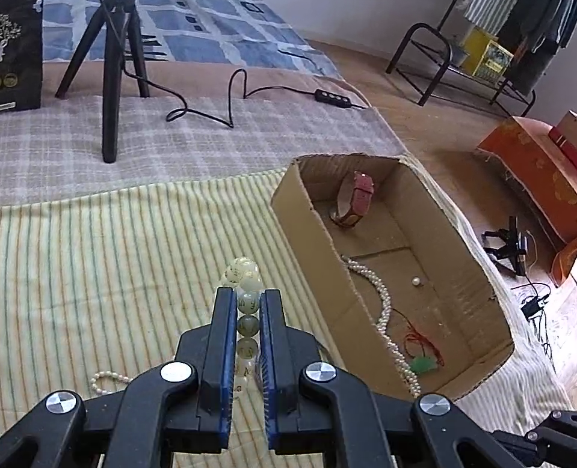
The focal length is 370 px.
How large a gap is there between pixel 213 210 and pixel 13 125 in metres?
0.247

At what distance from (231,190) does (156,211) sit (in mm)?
86

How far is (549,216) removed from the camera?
4.526 feet

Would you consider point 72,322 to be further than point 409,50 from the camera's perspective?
No

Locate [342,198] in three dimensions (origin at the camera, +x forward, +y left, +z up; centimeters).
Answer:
(39.8, -5.8, 3.8)

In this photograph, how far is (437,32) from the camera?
5.208 ft

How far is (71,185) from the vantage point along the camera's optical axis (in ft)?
0.983

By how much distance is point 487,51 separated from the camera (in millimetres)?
1771

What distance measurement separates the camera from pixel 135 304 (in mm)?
262

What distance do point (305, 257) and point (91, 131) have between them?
268 millimetres

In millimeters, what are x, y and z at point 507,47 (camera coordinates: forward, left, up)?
(1939, -1514, 1190)

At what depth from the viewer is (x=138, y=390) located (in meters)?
0.070

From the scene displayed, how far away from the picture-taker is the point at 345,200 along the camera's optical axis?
0.389m

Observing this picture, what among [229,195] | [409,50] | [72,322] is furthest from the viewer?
[409,50]

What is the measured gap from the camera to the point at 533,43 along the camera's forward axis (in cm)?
165.5

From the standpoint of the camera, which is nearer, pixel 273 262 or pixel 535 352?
pixel 273 262

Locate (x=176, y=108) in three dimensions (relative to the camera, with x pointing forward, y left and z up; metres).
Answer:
(0.434, 0.140, 0.159)

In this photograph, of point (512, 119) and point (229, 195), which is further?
point (512, 119)

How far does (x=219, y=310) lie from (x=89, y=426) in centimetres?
5.0

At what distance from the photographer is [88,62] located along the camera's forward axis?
1.400ft

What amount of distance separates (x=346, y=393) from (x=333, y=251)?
219mm

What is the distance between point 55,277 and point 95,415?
22.3 cm

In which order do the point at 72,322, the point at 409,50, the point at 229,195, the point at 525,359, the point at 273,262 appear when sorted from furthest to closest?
the point at 409,50 > the point at 525,359 > the point at 229,195 > the point at 273,262 > the point at 72,322
